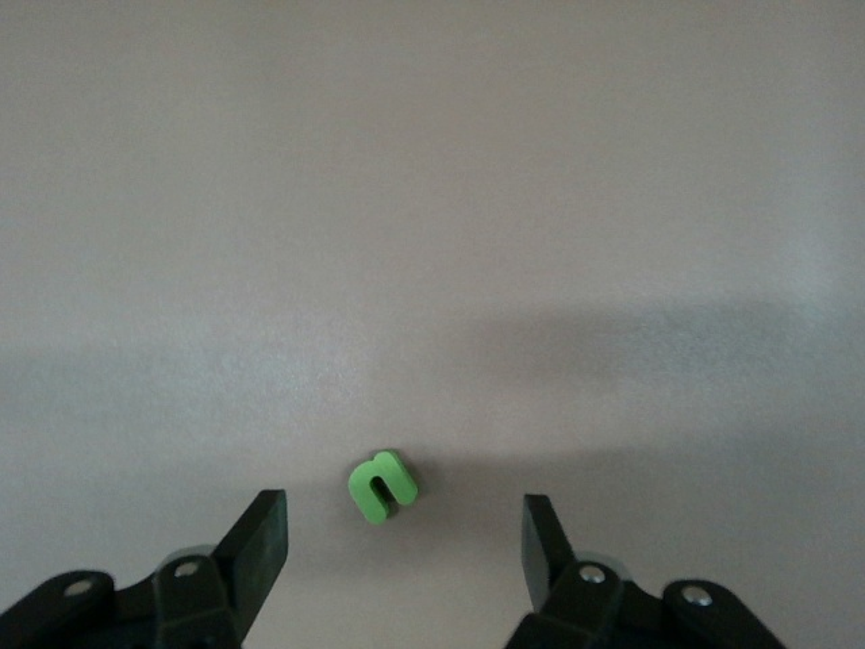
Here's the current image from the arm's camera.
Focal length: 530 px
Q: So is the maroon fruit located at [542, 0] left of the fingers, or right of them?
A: I can't tell, because I don't see any maroon fruit.
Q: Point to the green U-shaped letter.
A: [384, 486]
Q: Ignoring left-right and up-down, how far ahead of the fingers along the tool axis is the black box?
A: There isn't a black box in this view.
